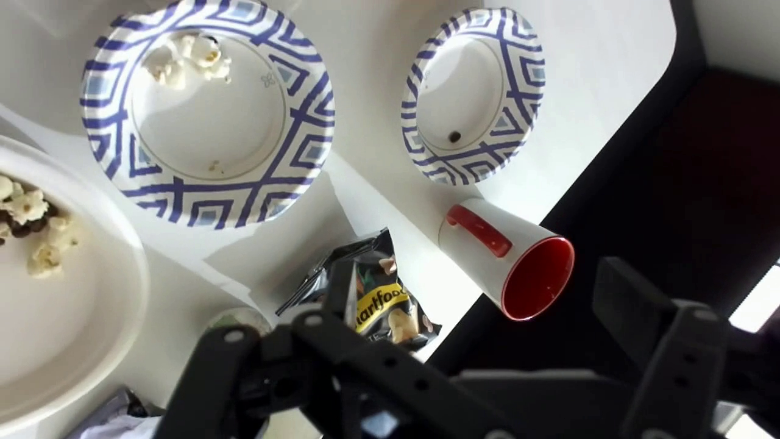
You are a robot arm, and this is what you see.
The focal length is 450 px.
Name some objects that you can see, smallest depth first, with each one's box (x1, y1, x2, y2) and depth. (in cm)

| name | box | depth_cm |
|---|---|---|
| popcorn | [0, 176, 14, 201] | 25.6 |
| popcorn | [0, 190, 49, 224] | 26.6 |
| popcorn | [172, 34, 197, 59] | 27.7 |
| popcorn | [180, 35, 222, 68] | 28.2 |
| popcorn | [146, 59, 186, 90] | 28.2 |
| popcorn | [45, 216, 80, 254] | 28.7 |
| popcorn | [27, 242, 62, 279] | 28.9 |
| popcorn | [198, 57, 232, 84] | 29.3 |
| blue patterned paper plate | [80, 0, 335, 229] | 31.9 |
| large white bowl | [0, 137, 149, 436] | 32.0 |
| blue patterned paper plate | [400, 8, 545, 185] | 40.9 |
| black snack bag | [276, 228, 441, 351] | 42.0 |
| white and red mug | [439, 198, 575, 321] | 44.9 |

